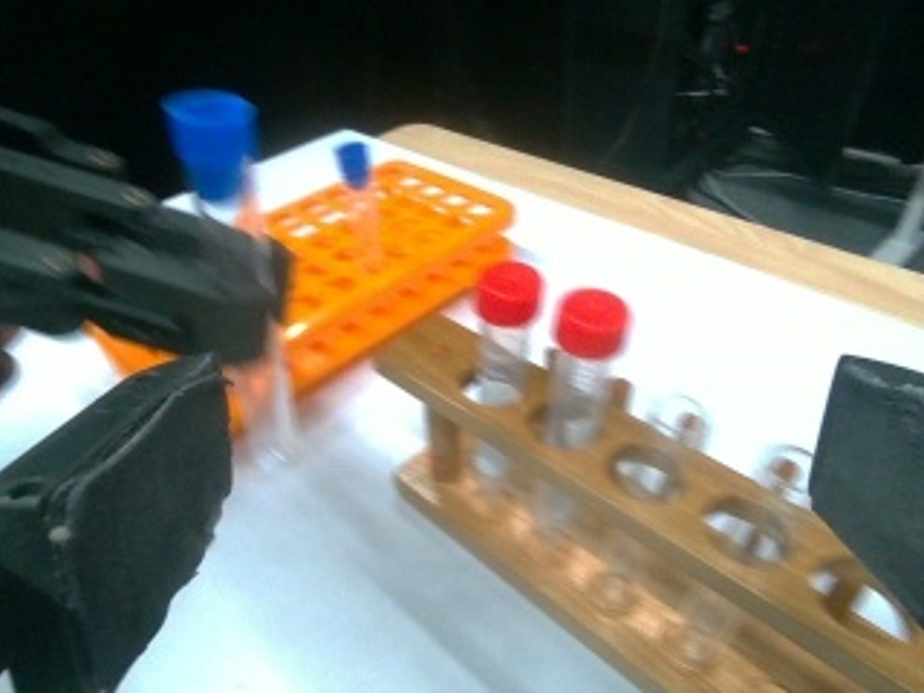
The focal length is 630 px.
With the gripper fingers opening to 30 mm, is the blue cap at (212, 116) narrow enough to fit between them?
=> Yes.
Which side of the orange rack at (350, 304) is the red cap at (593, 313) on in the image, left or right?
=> Right.
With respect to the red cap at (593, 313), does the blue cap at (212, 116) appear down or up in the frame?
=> Up.
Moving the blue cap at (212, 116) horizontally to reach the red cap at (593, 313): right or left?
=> Right.
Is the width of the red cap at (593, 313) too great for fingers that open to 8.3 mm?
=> Yes.
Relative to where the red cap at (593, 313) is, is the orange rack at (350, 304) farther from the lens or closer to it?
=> Farther.
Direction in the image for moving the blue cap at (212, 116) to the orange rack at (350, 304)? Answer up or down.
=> Down.
